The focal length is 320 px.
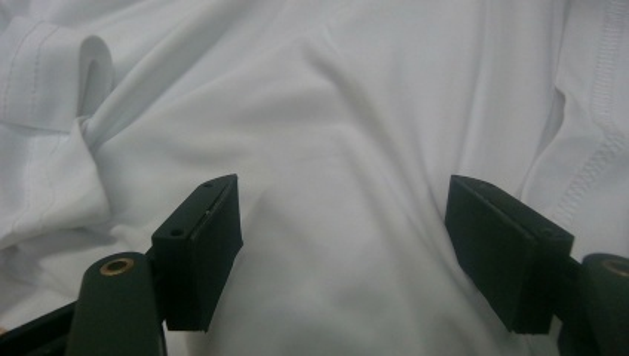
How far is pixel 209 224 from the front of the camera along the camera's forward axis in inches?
2.87

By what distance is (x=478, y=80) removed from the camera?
0.13m

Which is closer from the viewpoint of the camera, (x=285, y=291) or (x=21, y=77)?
(x=285, y=291)

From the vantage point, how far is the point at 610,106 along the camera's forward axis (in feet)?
0.41

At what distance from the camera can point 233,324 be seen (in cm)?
8.5

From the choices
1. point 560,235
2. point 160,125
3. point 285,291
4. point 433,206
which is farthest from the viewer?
point 160,125

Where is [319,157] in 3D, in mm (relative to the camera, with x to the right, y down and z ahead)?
(2, -8, 121)

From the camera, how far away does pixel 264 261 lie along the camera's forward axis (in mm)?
92

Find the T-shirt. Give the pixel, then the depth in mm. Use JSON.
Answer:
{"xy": [349, 134], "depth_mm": 125}

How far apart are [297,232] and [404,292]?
0.04m

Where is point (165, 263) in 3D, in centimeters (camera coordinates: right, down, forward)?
(-3.0, 1.7, 6.5)

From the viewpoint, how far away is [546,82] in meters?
0.13

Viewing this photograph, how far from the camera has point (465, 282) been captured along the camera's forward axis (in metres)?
0.09

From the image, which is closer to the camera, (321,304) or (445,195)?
(321,304)

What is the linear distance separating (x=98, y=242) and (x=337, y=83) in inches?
4.29

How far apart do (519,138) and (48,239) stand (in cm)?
17.6

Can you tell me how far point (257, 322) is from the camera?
3.32 inches

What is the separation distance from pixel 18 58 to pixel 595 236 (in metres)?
0.20
